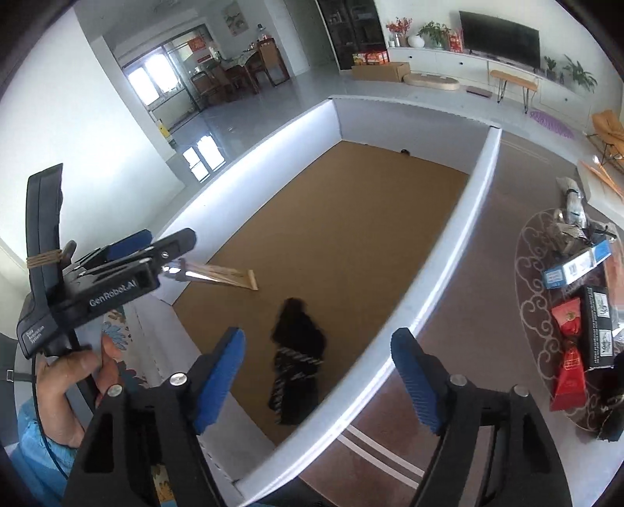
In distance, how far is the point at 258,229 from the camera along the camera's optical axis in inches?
14.25

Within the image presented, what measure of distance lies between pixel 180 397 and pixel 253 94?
4560 mm

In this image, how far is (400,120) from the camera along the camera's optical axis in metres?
0.318

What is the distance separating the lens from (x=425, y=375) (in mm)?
73

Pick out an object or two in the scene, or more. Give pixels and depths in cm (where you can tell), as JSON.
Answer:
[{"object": "blue-white carton", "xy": [577, 265]}, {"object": "black box", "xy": [599, 328]}, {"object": "wrapped bottle", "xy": [573, 203]}, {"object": "dark round table", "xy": [488, 312], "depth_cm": 19.8}]

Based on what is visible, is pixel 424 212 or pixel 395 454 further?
pixel 424 212

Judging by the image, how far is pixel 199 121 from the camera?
3346mm

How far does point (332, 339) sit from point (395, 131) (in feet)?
1.120

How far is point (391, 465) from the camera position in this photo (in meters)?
0.151

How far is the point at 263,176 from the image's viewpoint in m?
0.367

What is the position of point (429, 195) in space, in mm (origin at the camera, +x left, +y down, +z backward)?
(-161, -102, -300)

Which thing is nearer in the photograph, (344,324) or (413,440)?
(413,440)

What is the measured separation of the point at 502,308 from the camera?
0.193m

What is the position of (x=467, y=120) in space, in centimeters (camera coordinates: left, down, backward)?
(-20.8, -20.3, -23.4)

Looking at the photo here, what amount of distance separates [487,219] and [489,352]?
0.570 ft

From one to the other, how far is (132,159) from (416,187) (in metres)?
1.934

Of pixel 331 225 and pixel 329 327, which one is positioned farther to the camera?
pixel 331 225

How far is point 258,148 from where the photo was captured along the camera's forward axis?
33.5cm
